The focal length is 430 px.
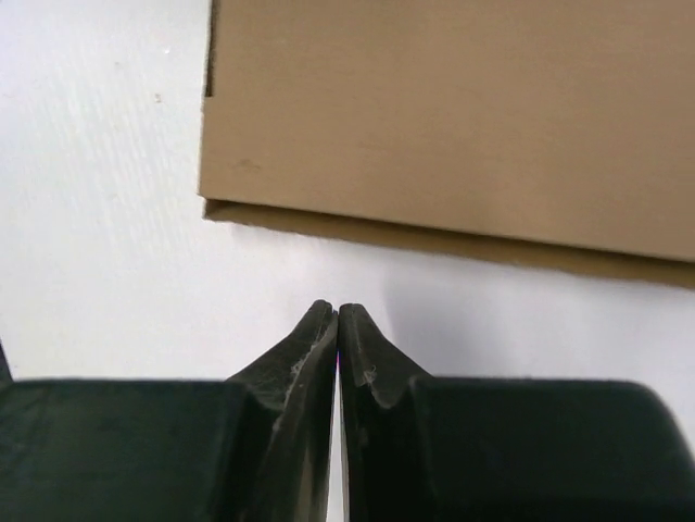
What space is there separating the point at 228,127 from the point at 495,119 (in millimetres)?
101

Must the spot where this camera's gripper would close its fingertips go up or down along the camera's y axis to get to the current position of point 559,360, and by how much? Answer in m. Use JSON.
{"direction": "down", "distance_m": 0.026}

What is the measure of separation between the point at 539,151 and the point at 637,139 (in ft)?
0.099

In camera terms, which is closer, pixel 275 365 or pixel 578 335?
pixel 275 365

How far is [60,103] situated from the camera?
22.1 cm

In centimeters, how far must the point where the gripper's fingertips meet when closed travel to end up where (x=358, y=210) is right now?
3.9

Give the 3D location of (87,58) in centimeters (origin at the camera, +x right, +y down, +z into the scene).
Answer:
(-13.1, -10.1, 21.4)

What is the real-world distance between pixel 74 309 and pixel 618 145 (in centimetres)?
27.0

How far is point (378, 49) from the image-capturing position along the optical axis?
15.4 cm

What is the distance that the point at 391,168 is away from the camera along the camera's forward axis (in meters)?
0.156

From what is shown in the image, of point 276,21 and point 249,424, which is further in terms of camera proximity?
point 276,21

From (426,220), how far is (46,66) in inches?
8.43

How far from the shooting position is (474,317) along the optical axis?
0.190 metres

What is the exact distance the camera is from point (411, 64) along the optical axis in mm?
152

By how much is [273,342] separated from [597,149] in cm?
16.1

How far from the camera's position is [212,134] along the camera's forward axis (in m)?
0.172

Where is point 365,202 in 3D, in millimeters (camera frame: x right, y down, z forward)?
(8, -21, 160)

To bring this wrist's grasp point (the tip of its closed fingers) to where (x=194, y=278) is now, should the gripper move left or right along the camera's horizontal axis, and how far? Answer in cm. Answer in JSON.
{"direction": "left", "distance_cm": 7.4}

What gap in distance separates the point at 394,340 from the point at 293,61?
12.7 cm

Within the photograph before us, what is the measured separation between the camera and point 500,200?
0.488ft

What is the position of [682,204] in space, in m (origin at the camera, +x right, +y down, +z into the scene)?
(0.109, -0.017, 0.136)

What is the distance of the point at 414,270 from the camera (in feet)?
0.635

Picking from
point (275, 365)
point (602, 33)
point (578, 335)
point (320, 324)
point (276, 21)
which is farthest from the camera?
point (578, 335)

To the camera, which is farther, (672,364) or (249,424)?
(672,364)

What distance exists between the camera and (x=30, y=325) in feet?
0.808

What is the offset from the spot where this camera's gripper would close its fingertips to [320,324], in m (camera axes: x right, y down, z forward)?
(-0.004, 0.000, -0.033)

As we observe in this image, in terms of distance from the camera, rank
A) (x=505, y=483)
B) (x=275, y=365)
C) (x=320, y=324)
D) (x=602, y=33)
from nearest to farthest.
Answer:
(x=505, y=483) < (x=275, y=365) < (x=320, y=324) < (x=602, y=33)
